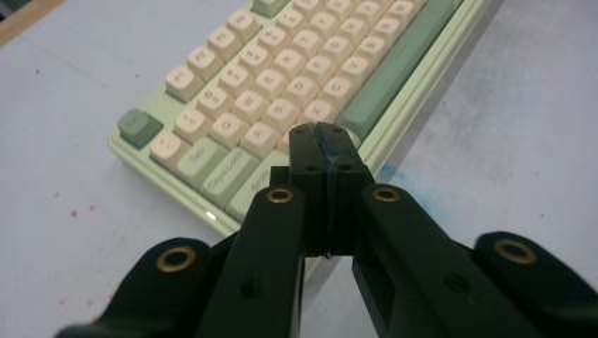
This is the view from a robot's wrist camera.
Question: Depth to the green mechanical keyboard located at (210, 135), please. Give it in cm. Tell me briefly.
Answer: The camera sees the green mechanical keyboard located at (210, 135) at a depth of 17.2 cm.

